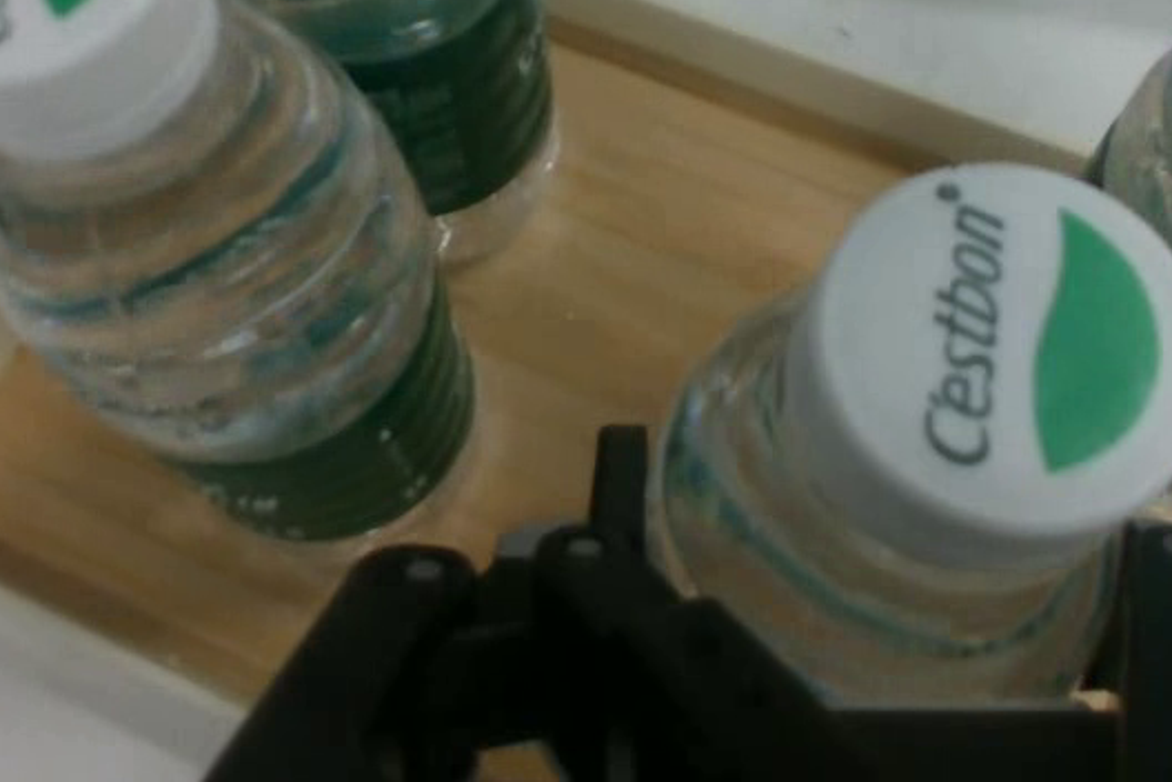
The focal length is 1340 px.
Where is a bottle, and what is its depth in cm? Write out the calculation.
Position in the image: (203, 221)
Opposite edges: (16, 331), (313, 53)
Size in pixels = sqrt((313 - 16)^2 + (331 - 53)^2) = 407 px
True size: about 5.2 cm
Distance = focal length * true size / size in pixels = 1340 * 5.2 / 407 = 17.1 cm
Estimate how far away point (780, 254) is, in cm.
32.5
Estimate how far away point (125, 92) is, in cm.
13.7
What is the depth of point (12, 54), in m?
0.130
